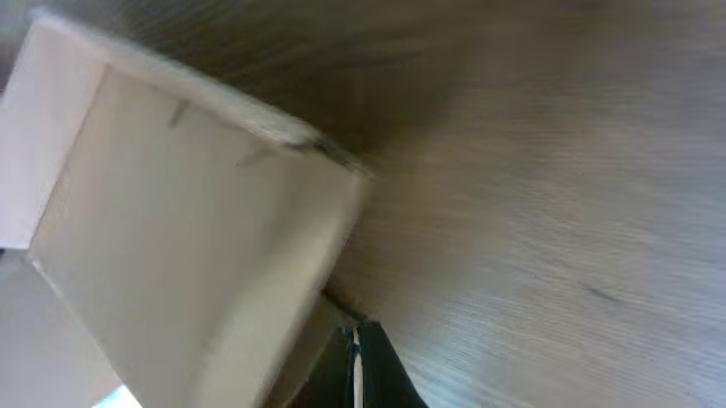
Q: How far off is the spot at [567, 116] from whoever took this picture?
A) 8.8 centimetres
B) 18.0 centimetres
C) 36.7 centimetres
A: A) 8.8 centimetres
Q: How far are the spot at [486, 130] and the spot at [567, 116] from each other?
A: 2.1 centimetres
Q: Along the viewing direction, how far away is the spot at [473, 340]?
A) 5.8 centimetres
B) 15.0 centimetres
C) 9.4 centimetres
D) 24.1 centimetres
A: B) 15.0 centimetres
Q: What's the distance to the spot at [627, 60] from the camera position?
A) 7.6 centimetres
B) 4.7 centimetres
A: A) 7.6 centimetres
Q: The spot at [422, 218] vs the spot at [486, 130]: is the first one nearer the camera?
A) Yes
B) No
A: B) No
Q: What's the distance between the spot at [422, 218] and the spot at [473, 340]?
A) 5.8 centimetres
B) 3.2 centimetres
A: A) 5.8 centimetres
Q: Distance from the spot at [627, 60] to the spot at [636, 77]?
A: 0.4 centimetres
